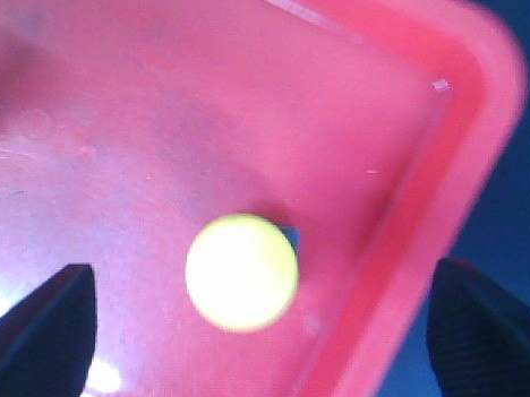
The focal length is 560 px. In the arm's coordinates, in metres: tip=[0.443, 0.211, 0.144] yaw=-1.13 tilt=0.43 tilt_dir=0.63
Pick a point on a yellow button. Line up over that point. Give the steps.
Yellow button: at (242, 270)
Where the gripper would land: (275, 260)
Error right in the picture ≈ -0.012 m
Error up in the picture ≈ -0.003 m
Picture right, in the arm's axes = (cos(yaw), sin(yaw)) = (cos(-1.13), sin(-1.13)) = (0.427, -0.904)
Picture up, in the arm's axes = (-sin(yaw), cos(yaw)) = (0.904, 0.427)
Move = error right · picture right + error up · picture up = -0.012 · (0.427, -0.904) + (-0.003) · (0.904, 0.427) = (-0.008, 0.010) m
New position = tip + move = (0.443, 0.211) + (-0.008, 0.010) = (0.435, 0.221) m
Distance to move = √((-0.008)² + 0.010²) = 0.013 m
Lined up already (within 0.02 m)? 0.013 < 0.02, so yes
